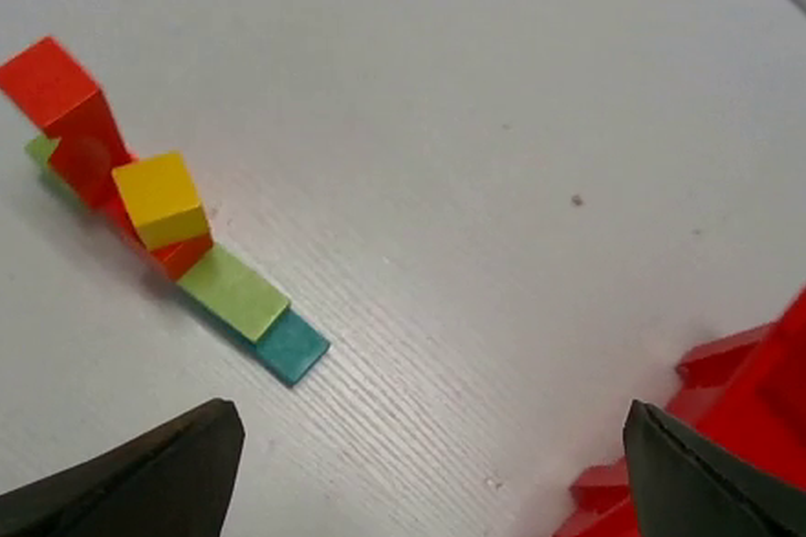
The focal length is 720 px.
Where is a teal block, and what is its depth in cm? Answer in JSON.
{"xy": [292, 347], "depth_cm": 32.2}
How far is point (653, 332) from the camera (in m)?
0.384
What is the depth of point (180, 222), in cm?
26.7
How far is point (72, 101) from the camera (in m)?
0.235
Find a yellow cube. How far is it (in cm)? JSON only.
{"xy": [158, 191], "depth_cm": 26.0}
